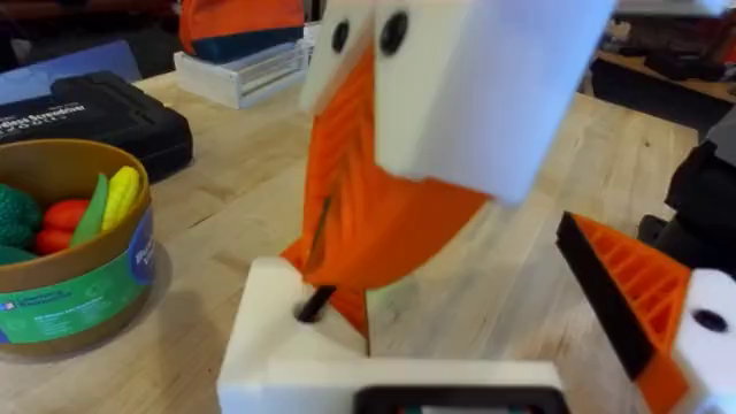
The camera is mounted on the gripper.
> Estimate the distance that separates the bucket at <69, 259> and the black case at <99, 115>.
24.6 centimetres.
> distance from point <519, 277> to point <554, 40>?
34.8 centimetres.
> Between the black case at <99, 115> and the bucket at <69, 259>, which is at greater depth?
The black case.
> how far away is point <385, 232> from the camera in this shot
11.3 centimetres.
